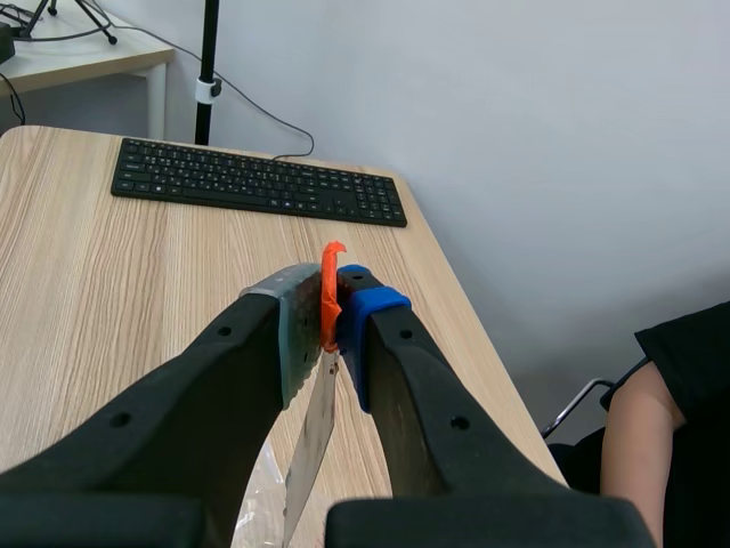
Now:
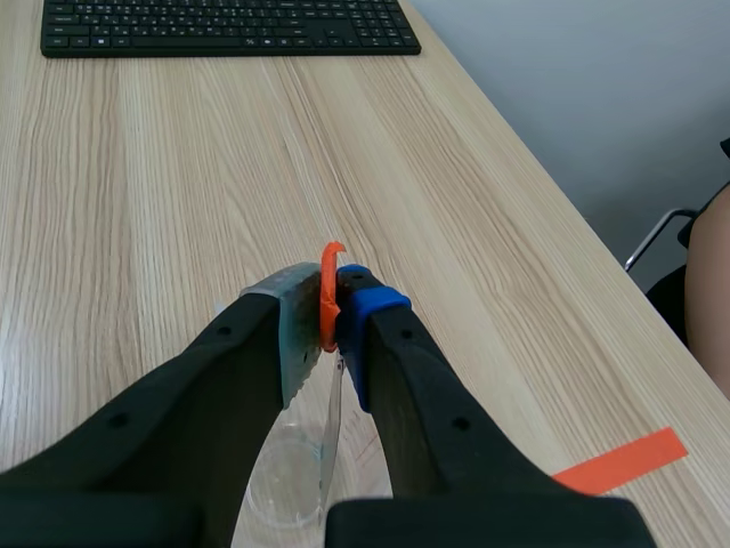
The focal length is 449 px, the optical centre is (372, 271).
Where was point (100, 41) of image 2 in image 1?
[158, 188]
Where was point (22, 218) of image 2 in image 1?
[77, 335]
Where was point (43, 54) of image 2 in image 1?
[112, 193]
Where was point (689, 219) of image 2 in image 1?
[609, 388]
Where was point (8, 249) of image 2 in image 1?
[64, 361]
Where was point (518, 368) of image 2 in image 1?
hidden
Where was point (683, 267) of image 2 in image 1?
[602, 429]
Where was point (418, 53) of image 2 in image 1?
[404, 226]
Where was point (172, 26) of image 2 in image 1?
[215, 182]
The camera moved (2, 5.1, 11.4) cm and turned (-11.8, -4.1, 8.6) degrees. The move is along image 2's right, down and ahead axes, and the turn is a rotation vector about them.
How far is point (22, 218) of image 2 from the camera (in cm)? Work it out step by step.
Same point in image 1: (77, 335)
Lens distortion: small
With the camera's turn undone = (77, 335) rotated by (11.8, 4.1, -8.6) degrees = (131, 280)
Disparity in x = 131 − 22 = 109 px
Pixels from centre = 131 − 372 = -241 px
Depth = (focal length × move right − pixels from centre × move ahead) ÷ disparity = (449 × 2 − (-241) × 11.4) ÷ 109 = (898 − (-2747.4)) ÷ 109 = 3645.4 ÷ 109 = 33.4 cm
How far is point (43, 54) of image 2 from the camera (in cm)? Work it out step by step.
Same point in image 1: (112, 193)
Lens distortion: small
With the camera's turn undone = (112, 193) rotated by (11.8, 4.1, -8.6) degrees = (126, 137)
Disparity in x = 126 − 43 = 83 px
Pixels from centre = 126 − 372 = -246 px
Depth = (focal length × move right − pixels from centre × move ahead) ÷ disparity = (449 × 2 − (-246) × 11.4) ÷ 83 = (898 − (-2804.4)) ÷ 83 = 3702.4 ÷ 83 = 44.6 cm
